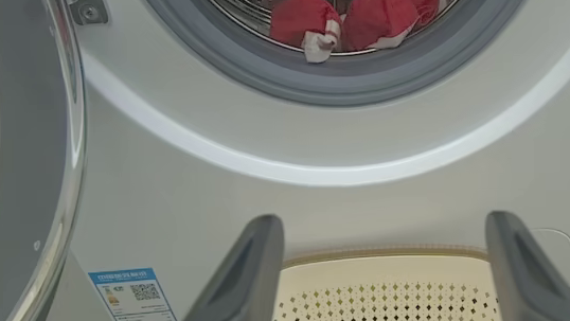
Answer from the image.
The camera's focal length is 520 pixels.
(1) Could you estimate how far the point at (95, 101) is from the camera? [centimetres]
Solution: 44.8cm.
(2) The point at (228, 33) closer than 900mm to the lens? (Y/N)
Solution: Y.
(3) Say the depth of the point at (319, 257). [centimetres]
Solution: 52.4cm.
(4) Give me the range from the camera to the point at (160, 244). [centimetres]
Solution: 54.3cm.
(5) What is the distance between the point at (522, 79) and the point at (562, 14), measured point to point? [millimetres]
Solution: 62mm.
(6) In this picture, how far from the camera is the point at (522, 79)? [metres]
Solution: 0.423m.
